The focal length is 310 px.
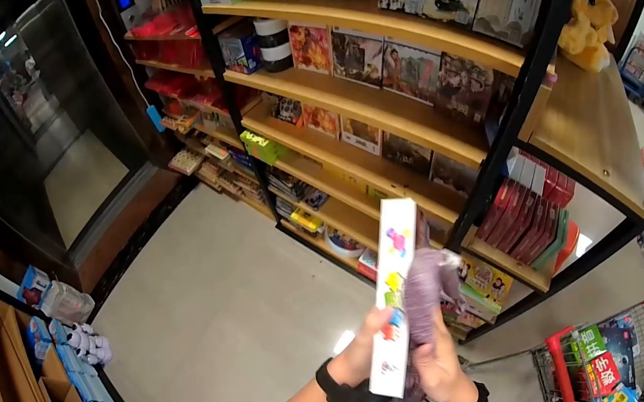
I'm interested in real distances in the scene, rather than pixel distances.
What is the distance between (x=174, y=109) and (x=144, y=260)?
0.90 metres

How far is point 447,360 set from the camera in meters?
0.26

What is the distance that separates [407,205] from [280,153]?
937 mm

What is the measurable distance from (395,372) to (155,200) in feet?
7.00

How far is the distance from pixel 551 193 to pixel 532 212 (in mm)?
194

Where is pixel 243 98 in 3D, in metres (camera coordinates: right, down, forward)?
(-0.317, -0.416, 1.147)

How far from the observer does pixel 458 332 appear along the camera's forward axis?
118.0 centimetres

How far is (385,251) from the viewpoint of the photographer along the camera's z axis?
29.8 cm

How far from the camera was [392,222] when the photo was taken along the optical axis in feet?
1.00

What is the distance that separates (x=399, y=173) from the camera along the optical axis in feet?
2.92

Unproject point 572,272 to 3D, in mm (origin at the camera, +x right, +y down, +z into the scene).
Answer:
(531, 134, 472)

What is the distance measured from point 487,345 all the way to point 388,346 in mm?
1349

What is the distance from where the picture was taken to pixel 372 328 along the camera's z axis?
27.4cm

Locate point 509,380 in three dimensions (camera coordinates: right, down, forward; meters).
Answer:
(0.877, 0.827, 1.044)

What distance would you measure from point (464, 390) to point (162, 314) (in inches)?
61.80

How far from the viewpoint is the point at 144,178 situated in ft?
6.91

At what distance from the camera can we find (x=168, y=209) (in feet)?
6.24

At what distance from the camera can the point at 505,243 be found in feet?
2.00
